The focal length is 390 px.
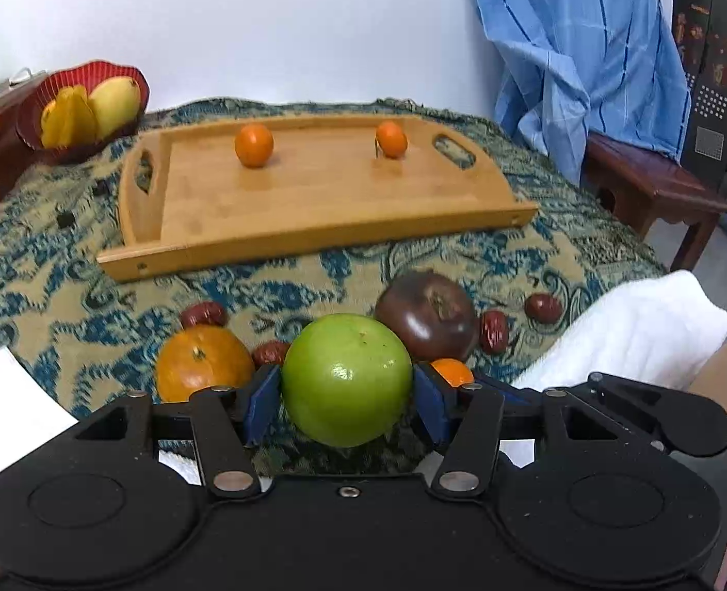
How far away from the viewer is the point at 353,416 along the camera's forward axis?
5.25 inches

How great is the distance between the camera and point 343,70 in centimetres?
70.5

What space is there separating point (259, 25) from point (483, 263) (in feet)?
2.09

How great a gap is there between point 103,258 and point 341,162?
266 mm

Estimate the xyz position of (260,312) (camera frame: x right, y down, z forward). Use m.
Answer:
(-0.068, 0.012, 0.249)

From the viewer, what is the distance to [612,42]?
0.64 meters

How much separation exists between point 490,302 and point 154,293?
0.25m

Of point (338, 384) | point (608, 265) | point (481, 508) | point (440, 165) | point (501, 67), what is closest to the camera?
point (481, 508)

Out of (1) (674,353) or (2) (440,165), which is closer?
(1) (674,353)

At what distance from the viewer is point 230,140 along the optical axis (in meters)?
0.42

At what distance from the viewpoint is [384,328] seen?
153 millimetres

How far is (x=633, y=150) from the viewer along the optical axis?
0.72 meters

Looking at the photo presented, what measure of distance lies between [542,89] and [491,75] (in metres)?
0.14

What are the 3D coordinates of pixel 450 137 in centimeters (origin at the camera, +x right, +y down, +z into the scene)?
(10.8, -19.4, 44.0)

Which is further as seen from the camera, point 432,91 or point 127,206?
point 432,91

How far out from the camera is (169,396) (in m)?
0.17

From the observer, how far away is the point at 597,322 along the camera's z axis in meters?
0.26
